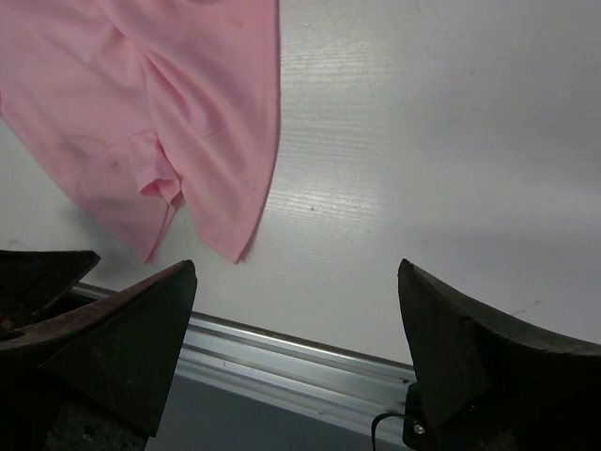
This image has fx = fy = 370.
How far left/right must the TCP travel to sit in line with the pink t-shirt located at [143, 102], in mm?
Left: 158 mm.
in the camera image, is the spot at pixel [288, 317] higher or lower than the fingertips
Lower.
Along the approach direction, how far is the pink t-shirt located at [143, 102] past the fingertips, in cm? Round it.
24 cm.
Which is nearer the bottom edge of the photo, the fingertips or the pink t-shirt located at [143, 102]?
The fingertips.
